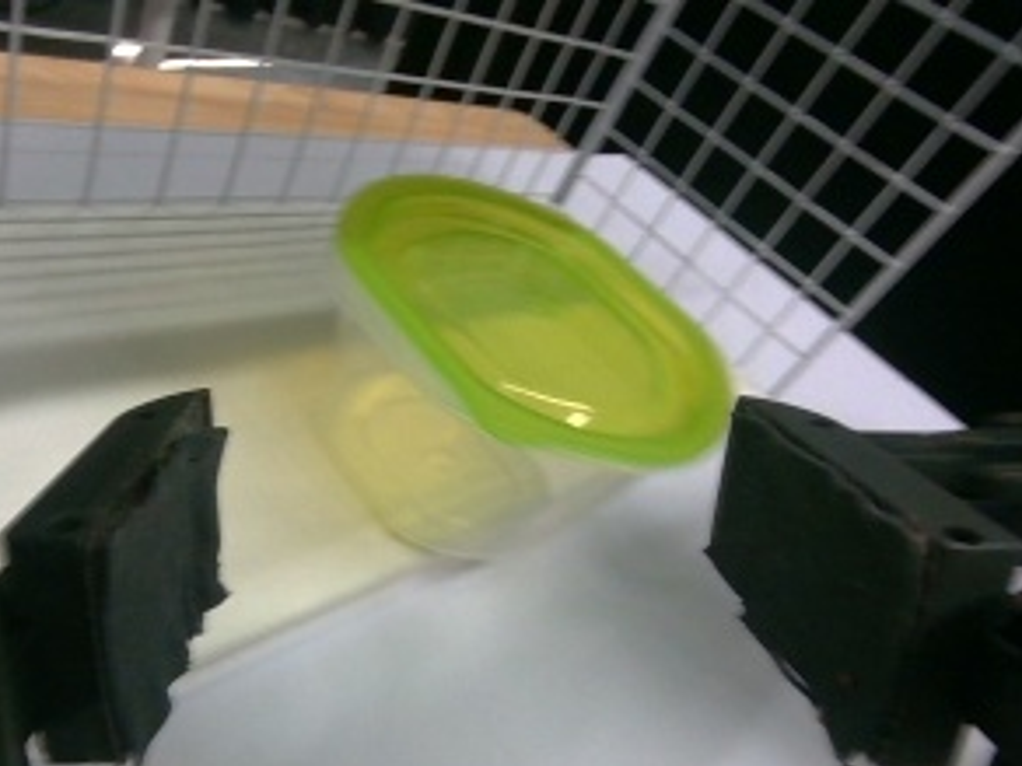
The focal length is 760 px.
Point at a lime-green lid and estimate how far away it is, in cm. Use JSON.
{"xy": [628, 358], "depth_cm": 20.5}
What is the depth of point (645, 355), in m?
0.206
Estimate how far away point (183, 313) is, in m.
0.226
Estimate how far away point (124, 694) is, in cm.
7.4
